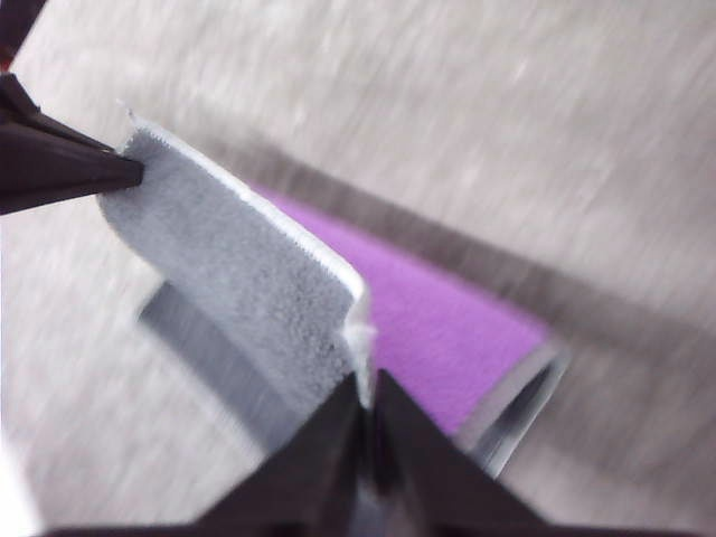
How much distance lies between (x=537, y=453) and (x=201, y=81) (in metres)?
0.34

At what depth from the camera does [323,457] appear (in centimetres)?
8.3

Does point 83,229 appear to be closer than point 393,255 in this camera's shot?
No

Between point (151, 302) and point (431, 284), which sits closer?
point (431, 284)

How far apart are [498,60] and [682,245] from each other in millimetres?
115

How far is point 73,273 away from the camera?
389 mm

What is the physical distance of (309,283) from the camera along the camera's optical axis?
16.8cm

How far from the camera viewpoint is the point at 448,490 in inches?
2.90

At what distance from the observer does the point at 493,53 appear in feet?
0.75

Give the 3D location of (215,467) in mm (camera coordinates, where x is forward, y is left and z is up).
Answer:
(246, 74, -97)

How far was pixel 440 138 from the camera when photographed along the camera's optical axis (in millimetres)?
231

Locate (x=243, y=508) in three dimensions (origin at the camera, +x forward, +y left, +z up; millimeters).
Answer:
(70, 17, -33)

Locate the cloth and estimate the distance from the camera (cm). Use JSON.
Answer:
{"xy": [242, 269], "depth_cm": 19.3}

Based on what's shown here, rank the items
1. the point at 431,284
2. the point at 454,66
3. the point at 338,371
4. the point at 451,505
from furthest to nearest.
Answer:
the point at 454,66
the point at 431,284
the point at 338,371
the point at 451,505

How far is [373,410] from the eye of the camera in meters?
0.11

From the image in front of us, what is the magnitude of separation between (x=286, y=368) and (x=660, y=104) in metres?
0.16

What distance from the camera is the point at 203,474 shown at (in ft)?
0.82

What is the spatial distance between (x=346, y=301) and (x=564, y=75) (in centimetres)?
13.4
